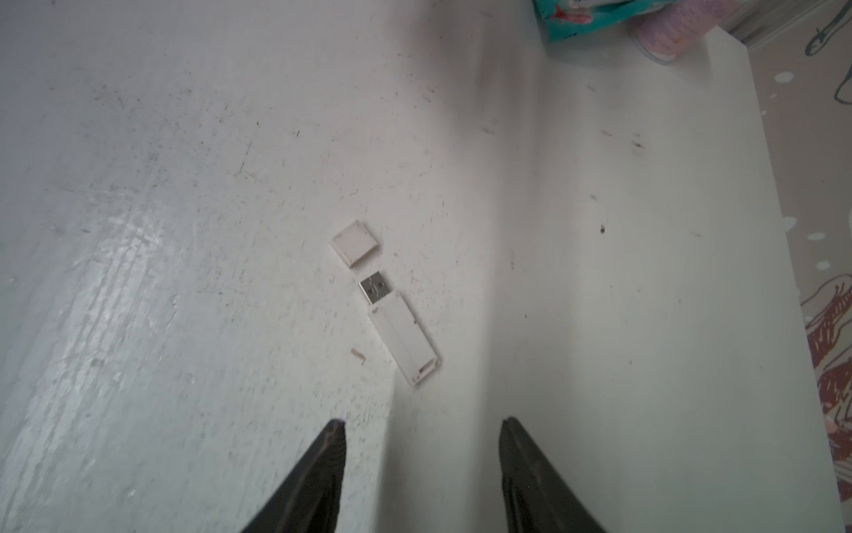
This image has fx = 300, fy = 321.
Tell me the distance from the viewpoint to the white usb drive at (403, 337). Answer: 147mm
Tell me the distance from the viewpoint to the white cap at (355, 243). Answer: 149mm
How broad is the white cap at (355, 243)? Answer: 19mm
